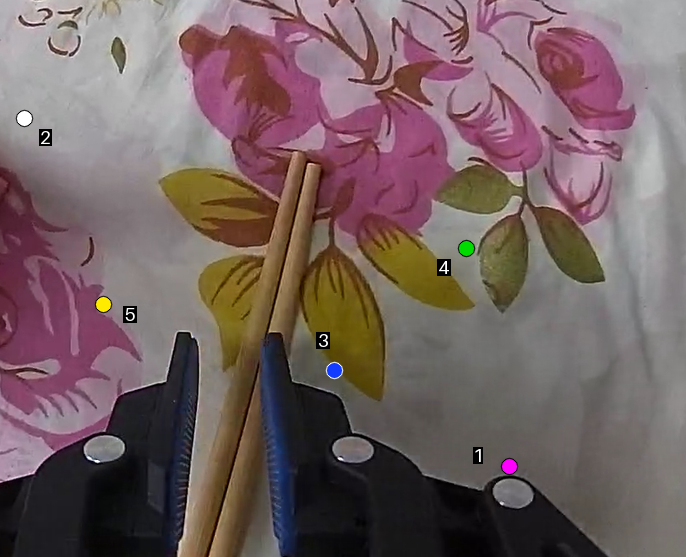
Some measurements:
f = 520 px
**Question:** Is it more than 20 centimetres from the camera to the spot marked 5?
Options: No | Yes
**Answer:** No

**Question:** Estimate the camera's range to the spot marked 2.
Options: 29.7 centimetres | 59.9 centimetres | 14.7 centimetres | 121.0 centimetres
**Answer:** 14.7 centimetres

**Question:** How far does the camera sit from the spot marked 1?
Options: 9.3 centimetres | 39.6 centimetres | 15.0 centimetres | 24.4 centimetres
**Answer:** 15.0 centimetres

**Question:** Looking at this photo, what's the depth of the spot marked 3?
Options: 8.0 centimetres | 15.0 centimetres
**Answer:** 15.0 centimetres

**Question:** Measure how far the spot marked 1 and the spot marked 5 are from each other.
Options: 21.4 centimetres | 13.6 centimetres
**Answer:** 13.6 centimetres

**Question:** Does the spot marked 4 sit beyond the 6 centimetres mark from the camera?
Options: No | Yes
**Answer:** Yes

